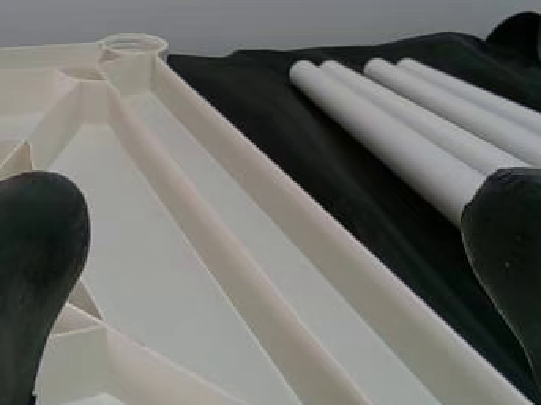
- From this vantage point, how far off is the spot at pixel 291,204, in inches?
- approximately 12.7in
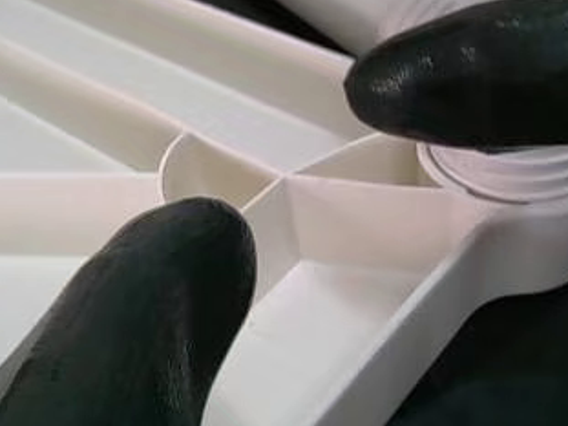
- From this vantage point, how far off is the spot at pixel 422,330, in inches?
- approximately 6.7in
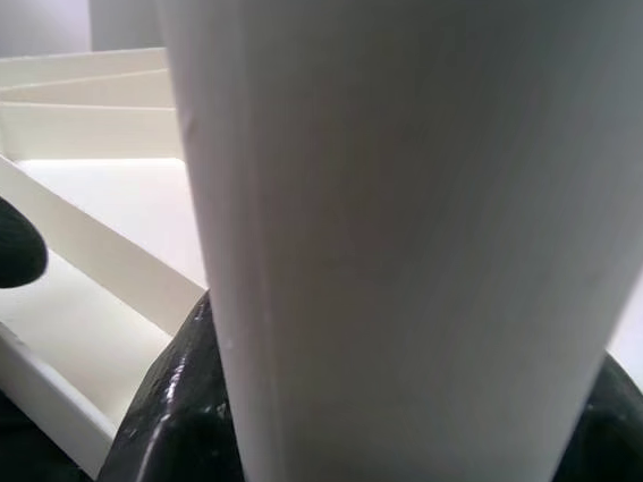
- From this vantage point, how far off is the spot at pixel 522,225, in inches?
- approximately 2.0in
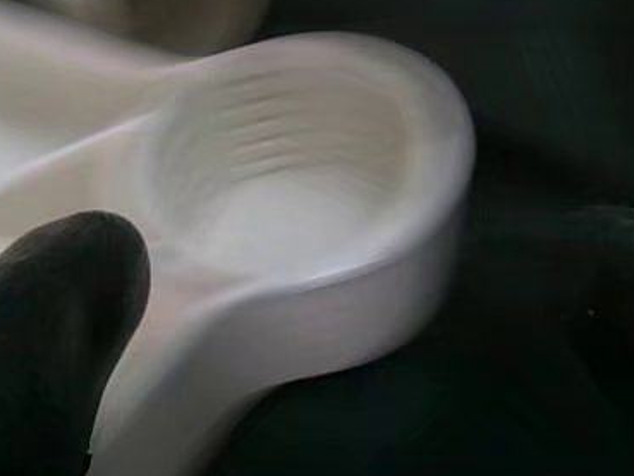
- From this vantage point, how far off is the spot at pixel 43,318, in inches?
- approximately 2.8in
